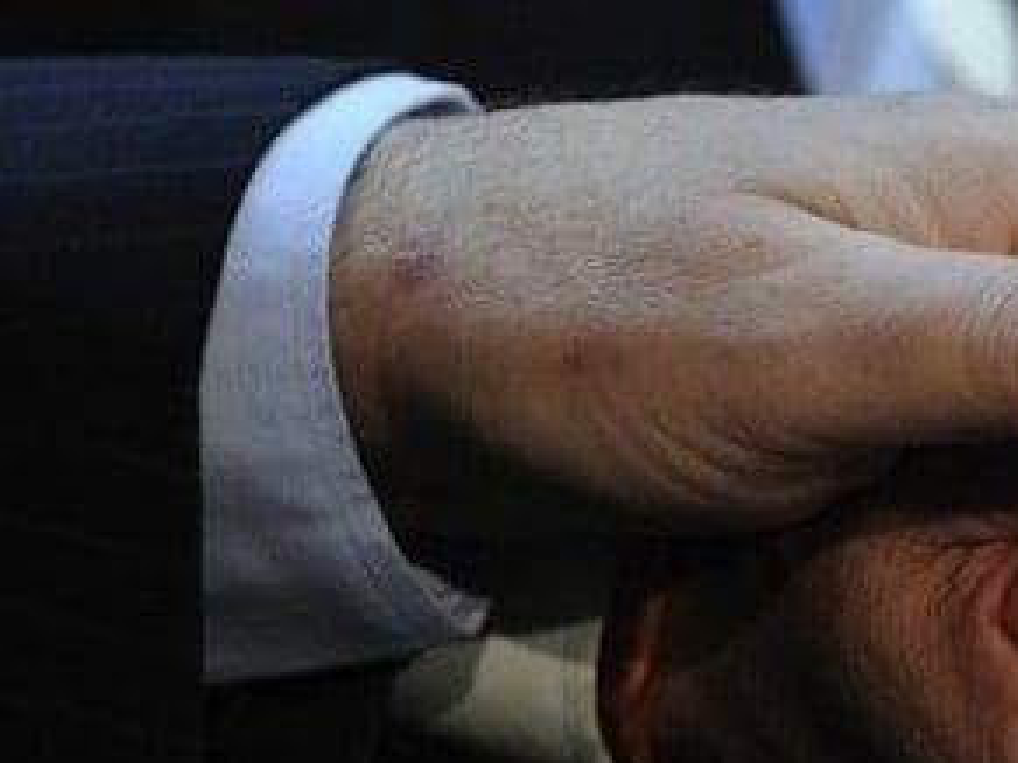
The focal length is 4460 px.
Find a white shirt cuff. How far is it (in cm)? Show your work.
Location: (299, 432)
Edges: (299, 670), (320, 103)
Size in pixels = √((320 - 299)² + (670 - 103)²) = 567 px
True size ≈ 9.3 cm
Depth = focal length · true size / size in pixels = 4460 · 9.3 / 567 = 73.2 cm
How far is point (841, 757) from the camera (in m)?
0.74
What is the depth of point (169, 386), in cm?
71.5
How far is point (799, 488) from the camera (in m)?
0.71
